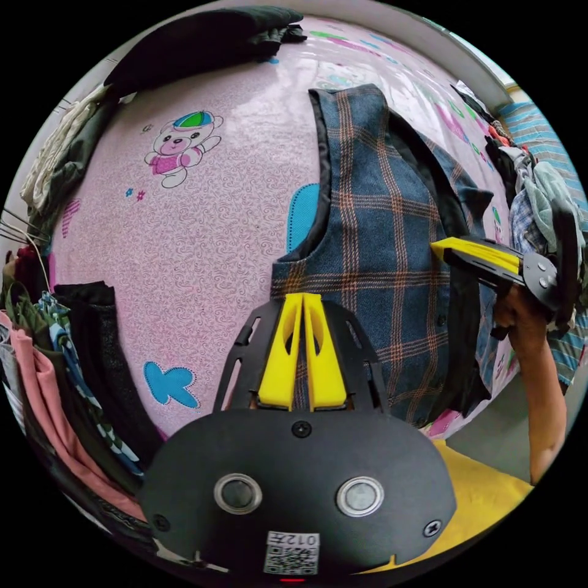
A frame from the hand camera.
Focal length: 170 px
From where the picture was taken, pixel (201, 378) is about 7.1 inches away.
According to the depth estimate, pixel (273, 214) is 6.4 inches from the camera.
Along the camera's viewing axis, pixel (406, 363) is 8.1 inches out.
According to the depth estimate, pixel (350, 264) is 7.0 inches from the camera.
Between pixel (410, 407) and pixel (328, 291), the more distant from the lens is pixel (410, 407).
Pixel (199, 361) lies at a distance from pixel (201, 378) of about 1.0 inches.
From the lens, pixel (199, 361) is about 7.0 inches away.
